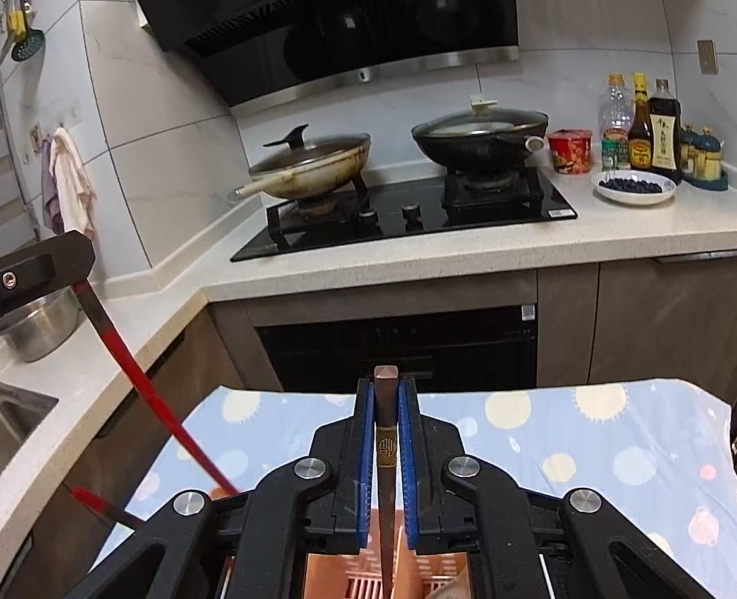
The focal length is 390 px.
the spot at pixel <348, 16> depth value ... 32.2 inches
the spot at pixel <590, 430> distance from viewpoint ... 13.6 inches
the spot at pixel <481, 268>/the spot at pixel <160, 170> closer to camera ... the spot at pixel <481, 268>
